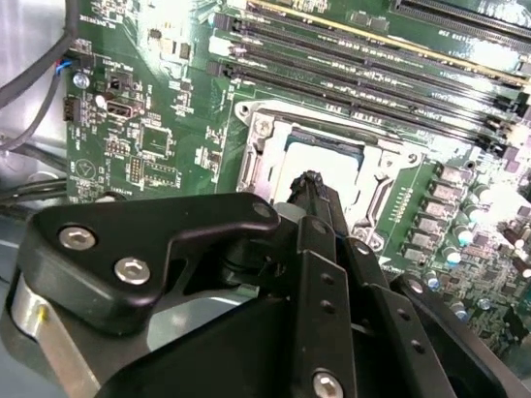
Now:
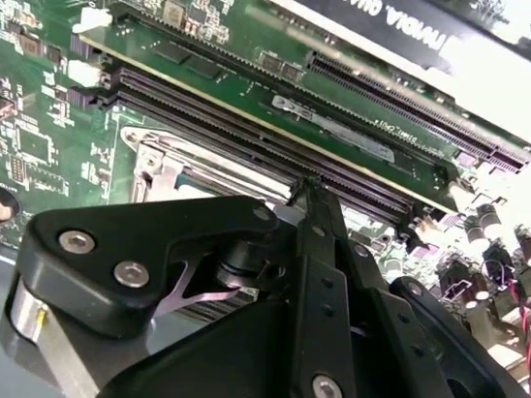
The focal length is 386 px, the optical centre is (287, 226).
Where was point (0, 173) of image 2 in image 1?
[119, 178]
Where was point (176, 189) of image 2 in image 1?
[286, 149]
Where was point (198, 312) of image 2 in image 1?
hidden
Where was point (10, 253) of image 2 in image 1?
hidden
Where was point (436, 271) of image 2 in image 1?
[521, 190]
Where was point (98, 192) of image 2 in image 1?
[208, 176]
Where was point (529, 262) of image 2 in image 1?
out of view
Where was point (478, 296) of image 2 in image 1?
out of view
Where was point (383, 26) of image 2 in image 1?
out of view
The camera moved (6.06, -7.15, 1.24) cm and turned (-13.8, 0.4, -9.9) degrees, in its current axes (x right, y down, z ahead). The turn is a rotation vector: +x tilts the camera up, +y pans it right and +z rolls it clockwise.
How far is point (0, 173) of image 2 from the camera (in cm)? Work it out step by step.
In image 1: (119, 178)
Lens distortion: small
Corrected for the turn = (119, 178) rotated by (13.8, -0.4, 9.9) degrees = (124, 47)
Shift in y = 47 - 173 = -126 px
Pixels from centre = 47 - 226 = -179 px
Depth = (focal length × move down - pixels from centre × move ahead) / shift = (386 × (-7.15) - (-179) × 1.24) / (-126) = (-2759.9 - (-221.96)) / (-126) = -2537.94 / (-126) = 20.1 cm
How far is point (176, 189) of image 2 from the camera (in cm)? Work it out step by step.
In image 1: (286, 149)
Lens distortion: small
Corrected for the turn = (286, 149) rotated by (13.8, -0.4, 9.9) degrees = (306, 47)
Shift in y = 47 - 189 = -142 px
Pixels from centre = 47 - 226 = -179 px
Depth = (focal length × move down - pixels from centre × move ahead) / shift = (386 × (-7.15) - (-179) × 1.24) / (-142) = (-2759.9 - (-221.96)) / (-142) = -2537.94 / (-142) = 17.9 cm
